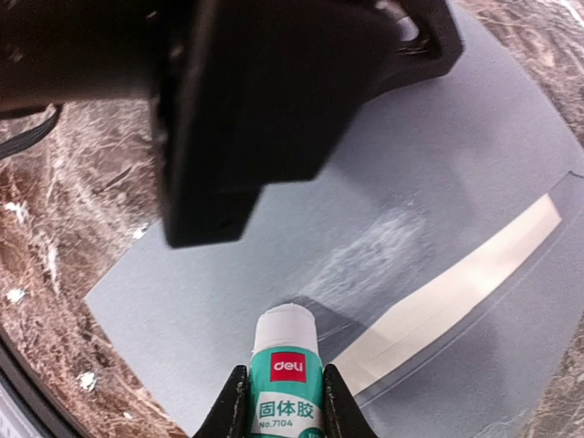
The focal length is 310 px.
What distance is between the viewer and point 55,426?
0.451 ft

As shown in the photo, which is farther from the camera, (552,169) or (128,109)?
(128,109)

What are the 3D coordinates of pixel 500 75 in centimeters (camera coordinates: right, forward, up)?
(8.9, 9.8, 5.9)

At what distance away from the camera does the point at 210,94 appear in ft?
0.09

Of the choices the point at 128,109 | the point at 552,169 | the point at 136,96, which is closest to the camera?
the point at 136,96

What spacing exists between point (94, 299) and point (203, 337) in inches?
2.37

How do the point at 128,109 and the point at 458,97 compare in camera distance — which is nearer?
the point at 458,97

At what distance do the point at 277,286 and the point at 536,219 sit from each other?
0.346ft

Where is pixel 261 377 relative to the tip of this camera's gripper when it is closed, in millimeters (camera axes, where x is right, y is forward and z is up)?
(-6, -16, 9)

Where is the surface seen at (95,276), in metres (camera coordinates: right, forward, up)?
(-0.089, 0.128, -0.027)

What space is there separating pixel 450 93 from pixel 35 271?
222mm

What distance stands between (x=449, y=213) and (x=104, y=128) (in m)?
0.15

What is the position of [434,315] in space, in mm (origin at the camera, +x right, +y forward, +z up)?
(56, 102, -35)

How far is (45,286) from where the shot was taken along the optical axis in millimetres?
135

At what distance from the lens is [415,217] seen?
0.10 m

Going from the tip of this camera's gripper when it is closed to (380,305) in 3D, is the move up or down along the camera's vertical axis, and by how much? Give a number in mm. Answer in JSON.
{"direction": "up", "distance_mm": 21}

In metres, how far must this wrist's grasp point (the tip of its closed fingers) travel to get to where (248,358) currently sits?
0.03

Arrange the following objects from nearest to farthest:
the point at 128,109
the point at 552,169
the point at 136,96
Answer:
the point at 136,96 < the point at 552,169 < the point at 128,109

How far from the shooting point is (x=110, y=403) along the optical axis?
0.13 metres

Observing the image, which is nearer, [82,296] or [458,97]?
[458,97]

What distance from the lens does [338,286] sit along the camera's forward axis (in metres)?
0.11

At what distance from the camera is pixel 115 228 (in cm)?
12.6

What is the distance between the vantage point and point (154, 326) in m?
0.12

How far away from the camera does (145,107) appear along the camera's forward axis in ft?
0.41

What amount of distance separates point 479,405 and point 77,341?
194mm

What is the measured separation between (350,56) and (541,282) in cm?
12.5

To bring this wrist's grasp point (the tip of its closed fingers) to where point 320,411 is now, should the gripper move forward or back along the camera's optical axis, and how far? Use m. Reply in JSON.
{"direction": "back", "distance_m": 0.025}
